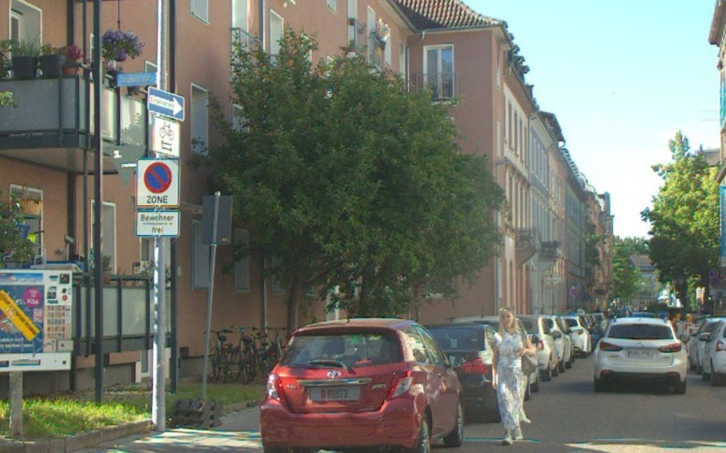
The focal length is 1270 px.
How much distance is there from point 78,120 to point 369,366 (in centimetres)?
722

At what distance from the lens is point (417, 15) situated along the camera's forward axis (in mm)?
53019

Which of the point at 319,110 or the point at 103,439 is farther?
the point at 319,110

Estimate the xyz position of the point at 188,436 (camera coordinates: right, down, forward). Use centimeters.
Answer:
(-214, 246, 1546)

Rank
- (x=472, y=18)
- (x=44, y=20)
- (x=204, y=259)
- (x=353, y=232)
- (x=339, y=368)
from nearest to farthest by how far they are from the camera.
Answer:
(x=339, y=368) < (x=44, y=20) < (x=353, y=232) < (x=204, y=259) < (x=472, y=18)

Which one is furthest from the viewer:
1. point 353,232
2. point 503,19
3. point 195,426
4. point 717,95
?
point 717,95

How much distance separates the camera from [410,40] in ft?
172

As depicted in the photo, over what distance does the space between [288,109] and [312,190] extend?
1.72m

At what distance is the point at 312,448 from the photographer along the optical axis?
42.8 feet

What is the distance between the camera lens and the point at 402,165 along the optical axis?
2597cm

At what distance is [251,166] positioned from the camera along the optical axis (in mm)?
26608

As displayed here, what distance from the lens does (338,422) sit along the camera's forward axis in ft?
40.5

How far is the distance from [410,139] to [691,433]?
34.6 ft

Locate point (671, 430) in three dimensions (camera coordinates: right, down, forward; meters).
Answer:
(4.06, 2.56, 16.69)

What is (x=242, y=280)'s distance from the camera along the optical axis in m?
30.8

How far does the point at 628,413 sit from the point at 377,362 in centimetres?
798

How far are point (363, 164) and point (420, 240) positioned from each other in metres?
2.20

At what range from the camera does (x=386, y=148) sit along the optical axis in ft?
84.0

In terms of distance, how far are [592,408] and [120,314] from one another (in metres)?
7.70

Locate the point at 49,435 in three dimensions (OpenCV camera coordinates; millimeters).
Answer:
(-3416, 2170, 13668)

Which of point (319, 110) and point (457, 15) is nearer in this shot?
point (319, 110)

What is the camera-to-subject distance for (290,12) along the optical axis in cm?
3494

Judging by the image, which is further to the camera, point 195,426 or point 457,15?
point 457,15
